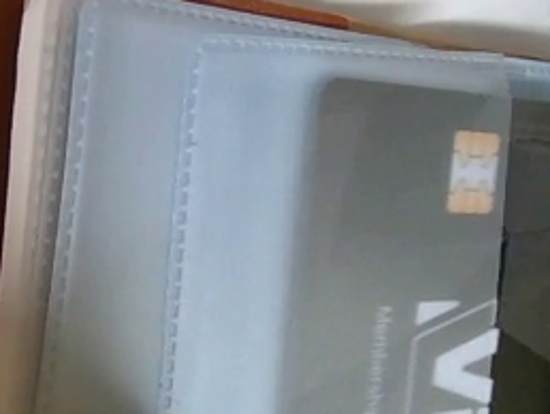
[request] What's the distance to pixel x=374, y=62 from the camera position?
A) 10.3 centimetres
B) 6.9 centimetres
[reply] A)
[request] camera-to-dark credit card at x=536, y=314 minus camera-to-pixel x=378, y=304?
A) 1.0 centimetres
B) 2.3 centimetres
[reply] B)
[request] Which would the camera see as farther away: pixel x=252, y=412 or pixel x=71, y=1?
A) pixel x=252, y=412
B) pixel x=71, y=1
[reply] A)
